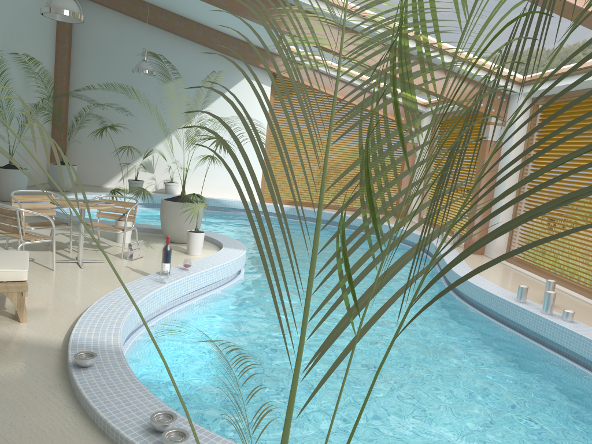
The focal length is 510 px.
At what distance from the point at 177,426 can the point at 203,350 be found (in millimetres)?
1884

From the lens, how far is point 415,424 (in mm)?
3696

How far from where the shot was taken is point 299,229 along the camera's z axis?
40.3 feet

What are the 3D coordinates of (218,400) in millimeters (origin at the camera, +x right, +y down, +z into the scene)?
(-564, 1297, 3717)

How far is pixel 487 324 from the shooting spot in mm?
6356

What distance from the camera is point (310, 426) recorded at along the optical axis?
350 cm

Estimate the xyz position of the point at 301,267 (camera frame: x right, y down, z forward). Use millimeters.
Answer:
(89, 742, 8271)

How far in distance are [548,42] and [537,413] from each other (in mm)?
16256

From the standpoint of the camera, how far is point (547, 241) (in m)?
0.47

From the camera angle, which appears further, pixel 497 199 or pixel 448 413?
pixel 448 413

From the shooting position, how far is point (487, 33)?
715 inches

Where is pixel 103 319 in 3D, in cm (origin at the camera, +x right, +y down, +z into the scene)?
(-155, 78, 413)

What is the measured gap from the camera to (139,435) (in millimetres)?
2598

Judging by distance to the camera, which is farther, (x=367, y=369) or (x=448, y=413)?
(x=367, y=369)

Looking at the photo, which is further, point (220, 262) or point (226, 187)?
point (226, 187)

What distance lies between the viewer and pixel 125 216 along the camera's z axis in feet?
22.4

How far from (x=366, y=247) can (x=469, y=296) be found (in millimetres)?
3924

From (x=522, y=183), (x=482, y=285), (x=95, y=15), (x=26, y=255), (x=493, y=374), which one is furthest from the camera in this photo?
(x=95, y=15)

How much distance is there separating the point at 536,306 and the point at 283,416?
12.8ft

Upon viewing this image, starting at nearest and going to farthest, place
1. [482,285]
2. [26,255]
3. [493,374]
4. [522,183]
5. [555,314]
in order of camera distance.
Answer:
[522,183] → [26,255] → [493,374] → [555,314] → [482,285]

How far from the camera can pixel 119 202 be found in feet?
22.4

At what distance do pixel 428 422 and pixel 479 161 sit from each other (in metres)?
7.18

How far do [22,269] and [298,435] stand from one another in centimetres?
250
